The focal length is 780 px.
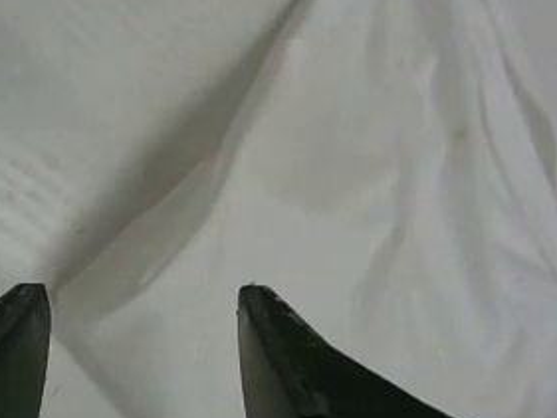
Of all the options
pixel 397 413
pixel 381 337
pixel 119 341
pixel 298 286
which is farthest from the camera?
pixel 381 337

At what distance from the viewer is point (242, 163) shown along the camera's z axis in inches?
9.28

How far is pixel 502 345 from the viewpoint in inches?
15.06

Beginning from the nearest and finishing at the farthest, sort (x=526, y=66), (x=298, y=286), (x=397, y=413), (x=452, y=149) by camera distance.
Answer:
(x=397, y=413)
(x=298, y=286)
(x=452, y=149)
(x=526, y=66)

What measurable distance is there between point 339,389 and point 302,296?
171 millimetres

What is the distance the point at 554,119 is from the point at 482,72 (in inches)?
3.08

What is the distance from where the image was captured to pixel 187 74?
216mm

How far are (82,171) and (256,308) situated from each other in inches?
3.14

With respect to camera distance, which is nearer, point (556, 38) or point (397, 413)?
point (397, 413)

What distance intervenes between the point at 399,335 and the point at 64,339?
6.20 inches

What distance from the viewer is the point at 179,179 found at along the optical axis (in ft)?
0.710

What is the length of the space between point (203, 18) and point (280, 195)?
0.206 feet

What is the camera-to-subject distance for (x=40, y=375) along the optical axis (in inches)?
5.79

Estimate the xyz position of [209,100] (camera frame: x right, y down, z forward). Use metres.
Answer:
(-0.020, -0.031, 0.223)

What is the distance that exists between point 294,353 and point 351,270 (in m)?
0.180

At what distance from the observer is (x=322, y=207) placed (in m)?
0.267

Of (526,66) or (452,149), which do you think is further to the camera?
(526,66)

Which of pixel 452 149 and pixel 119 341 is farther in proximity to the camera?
pixel 452 149

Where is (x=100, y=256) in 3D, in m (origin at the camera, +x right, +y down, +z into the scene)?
(-0.047, 0.012, 0.198)

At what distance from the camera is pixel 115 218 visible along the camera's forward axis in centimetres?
20.1

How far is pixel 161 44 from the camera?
0.208 m

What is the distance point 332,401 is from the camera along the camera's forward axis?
89 millimetres

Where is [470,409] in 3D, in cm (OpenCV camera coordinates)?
(8.5, 9.1, 36.3)
